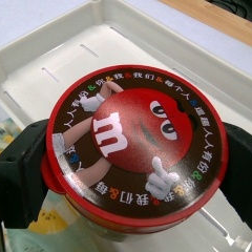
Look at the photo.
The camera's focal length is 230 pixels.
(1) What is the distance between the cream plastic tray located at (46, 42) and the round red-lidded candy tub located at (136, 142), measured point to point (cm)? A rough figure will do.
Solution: The distance from the cream plastic tray located at (46, 42) to the round red-lidded candy tub located at (136, 142) is 25 centimeters.
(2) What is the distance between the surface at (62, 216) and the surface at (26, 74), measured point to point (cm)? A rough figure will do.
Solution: The distance from the surface at (62, 216) to the surface at (26, 74) is 19 centimeters.
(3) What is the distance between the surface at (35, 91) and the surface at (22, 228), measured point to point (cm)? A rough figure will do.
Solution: The distance from the surface at (35, 91) to the surface at (22, 228) is 22 centimeters.
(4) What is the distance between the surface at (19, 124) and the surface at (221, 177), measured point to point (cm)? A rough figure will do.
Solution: The distance from the surface at (19, 124) to the surface at (221, 177) is 17 centimeters.
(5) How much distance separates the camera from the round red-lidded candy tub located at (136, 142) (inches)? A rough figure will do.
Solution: From the viewpoint of this photo, the round red-lidded candy tub located at (136, 142) is 3 inches away.
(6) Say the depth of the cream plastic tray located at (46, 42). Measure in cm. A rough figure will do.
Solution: The cream plastic tray located at (46, 42) appears at a camera distance of 28 centimeters.
